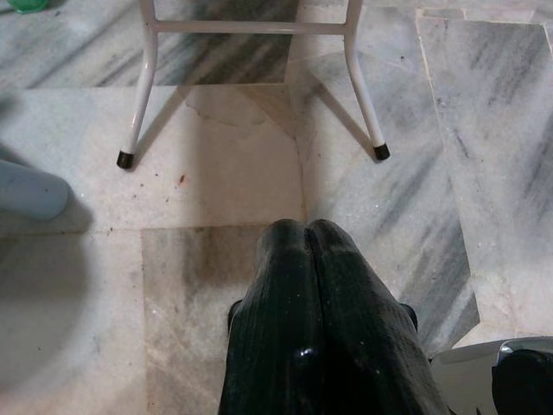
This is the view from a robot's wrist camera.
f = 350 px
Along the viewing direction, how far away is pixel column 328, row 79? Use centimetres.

75.1 centimetres.

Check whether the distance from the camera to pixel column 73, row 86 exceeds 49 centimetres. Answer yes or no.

Yes.

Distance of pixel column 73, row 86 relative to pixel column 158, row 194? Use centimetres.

28.9 centimetres.

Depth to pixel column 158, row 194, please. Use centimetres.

67.2 centimetres.

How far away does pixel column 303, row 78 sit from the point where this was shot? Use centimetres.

74.7 centimetres.

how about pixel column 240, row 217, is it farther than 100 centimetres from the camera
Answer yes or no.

No.

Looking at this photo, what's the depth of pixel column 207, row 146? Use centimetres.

69.9 centimetres.

